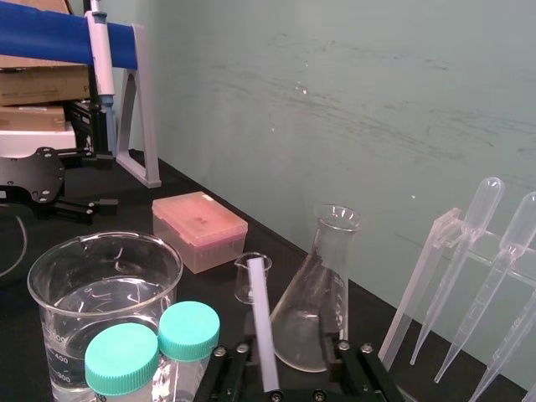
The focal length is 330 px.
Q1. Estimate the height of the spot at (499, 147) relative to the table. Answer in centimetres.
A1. About 18.7cm

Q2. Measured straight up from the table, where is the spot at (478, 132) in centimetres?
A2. About 20.1cm

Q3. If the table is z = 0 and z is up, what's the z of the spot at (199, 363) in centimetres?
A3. About 11.1cm

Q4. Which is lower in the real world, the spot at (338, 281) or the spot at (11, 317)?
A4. The spot at (11, 317)

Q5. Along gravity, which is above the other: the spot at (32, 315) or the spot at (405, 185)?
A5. The spot at (405, 185)

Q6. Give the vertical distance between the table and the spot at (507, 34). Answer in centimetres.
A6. About 34.6cm

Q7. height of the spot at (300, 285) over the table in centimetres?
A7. About 8.1cm

